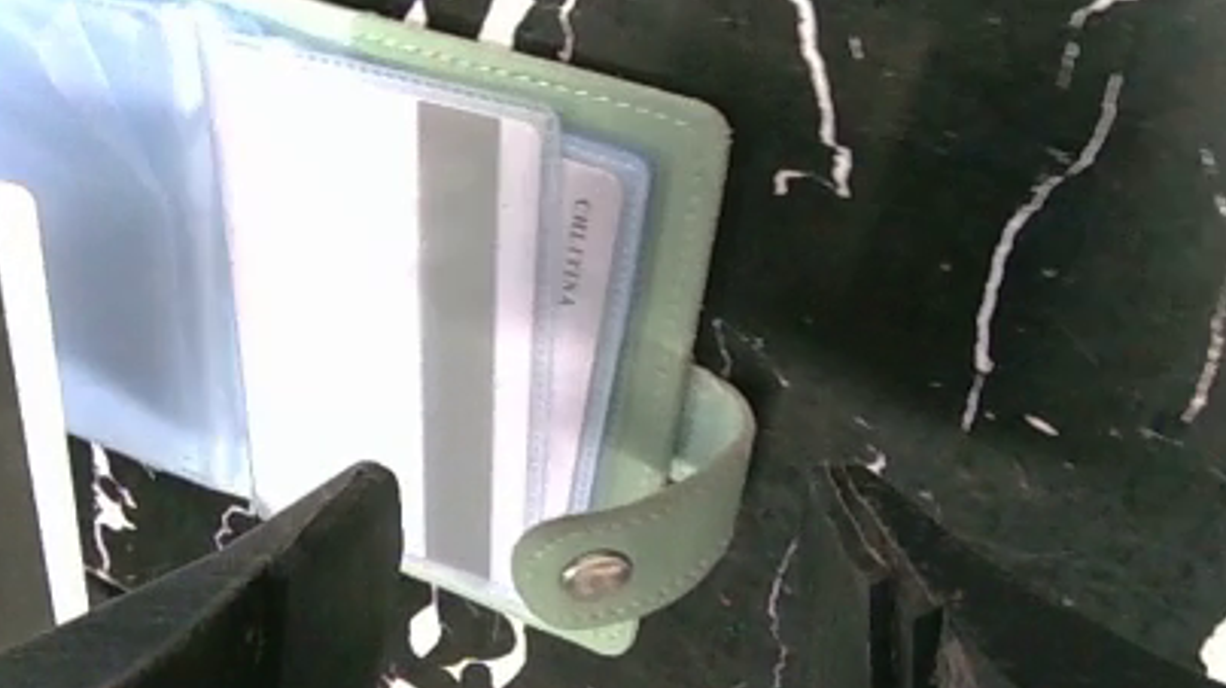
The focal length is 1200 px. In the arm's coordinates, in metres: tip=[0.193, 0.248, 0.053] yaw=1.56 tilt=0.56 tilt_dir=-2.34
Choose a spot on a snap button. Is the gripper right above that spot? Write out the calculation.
Snap button: pixel (594, 573)
Where the gripper would land: (709, 346)
Gap right in the picture ≈ -0.003 m
Gap up in the picture ≈ -0.018 m
Picture right, in the arm's axes = (cos(yaw), sin(yaw)) = (cos(1.56), sin(1.56)) = (0.011, 1.000)
Picture up, in the arm's axes = (-sin(yaw), cos(yaw)) = (-1.000, 0.011)
Move = gap right · picture right + gap up · picture up = -0.003 · (0.011, 1.000) + (-0.018) · (-1.000, 0.011) = (0.018, -0.003) m
Target = tip + move = (0.193, 0.248) + (0.018, -0.003) = (0.211, 0.245) m
Length of the move = √(0.018² + (-0.003)²) = 0.018 m
Lined up (within 0.02 m)? 0.018 < 0.02, so yes
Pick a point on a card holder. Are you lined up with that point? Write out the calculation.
Card holder: pixel (107, 41)
Where the gripper would land: (709, 346)
Gap right in the picture ≈ -0.099 m
Gap up in the picture ≈ 0.038 m
Picture right, in the arm's axes = (cos(yaw), sin(yaw)) = (cos(1.56), sin(1.56)) = (0.011, 1.000)
Picture up, in the arm's axes = (-sin(yaw), cos(yaw)) = (-1.000, 0.011)
Move = gap right · picture right + gap up · picture up = -0.099 · (0.011, 1.000) + 0.038 · (-1.000, 0.011) = (-0.039, -0.099) m
Target = tip + move = (0.193, 0.248) + (-0.039, -0.099) = (0.154, 0.149) m
Length of the move = √((-0.039)² + (-0.099)²) = 0.106 m
Lined up (within 0.02 m)? 0.106 ≥ 0.02, so no
